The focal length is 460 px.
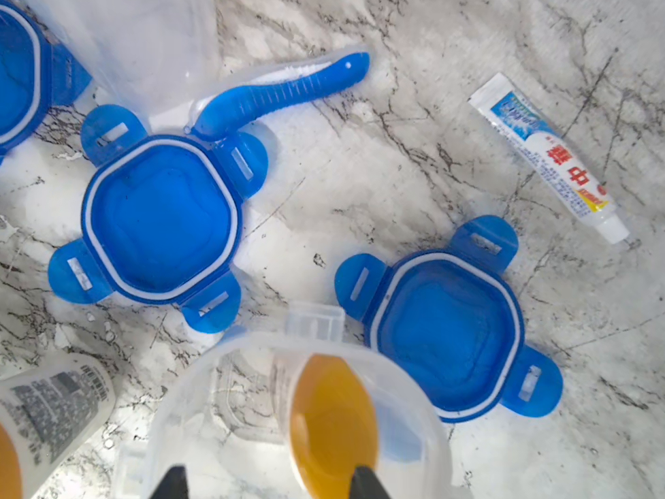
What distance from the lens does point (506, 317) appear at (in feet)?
0.894

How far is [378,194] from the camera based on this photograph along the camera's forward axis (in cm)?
27.4

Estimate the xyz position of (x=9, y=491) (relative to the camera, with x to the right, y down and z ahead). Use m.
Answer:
(-0.098, 0.069, 0.128)

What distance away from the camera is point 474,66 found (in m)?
0.287

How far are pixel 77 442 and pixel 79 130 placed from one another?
0.156 metres

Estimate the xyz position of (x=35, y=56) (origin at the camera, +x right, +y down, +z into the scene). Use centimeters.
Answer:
(-16.6, -10.0, 23.1)

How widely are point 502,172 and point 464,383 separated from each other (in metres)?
0.118

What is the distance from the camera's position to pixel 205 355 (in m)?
0.241

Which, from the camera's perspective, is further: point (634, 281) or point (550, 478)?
point (634, 281)

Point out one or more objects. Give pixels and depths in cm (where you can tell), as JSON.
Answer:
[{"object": "orange-capped bottle", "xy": [331, 435]}, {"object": "toothpaste tube", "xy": [548, 159], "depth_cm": 27.9}, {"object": "upright clear jar", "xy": [174, 408]}, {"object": "toothbrush", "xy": [286, 84], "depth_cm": 25.0}]

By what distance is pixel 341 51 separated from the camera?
0.273 meters

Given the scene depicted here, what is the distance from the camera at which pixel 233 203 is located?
24.6 centimetres

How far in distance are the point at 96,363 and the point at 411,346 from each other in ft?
0.565

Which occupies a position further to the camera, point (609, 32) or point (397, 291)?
point (609, 32)

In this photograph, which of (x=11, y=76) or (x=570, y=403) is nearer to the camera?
(x=11, y=76)

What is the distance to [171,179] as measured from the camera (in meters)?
0.246

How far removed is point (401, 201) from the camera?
0.907 ft

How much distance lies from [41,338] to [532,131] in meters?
0.297
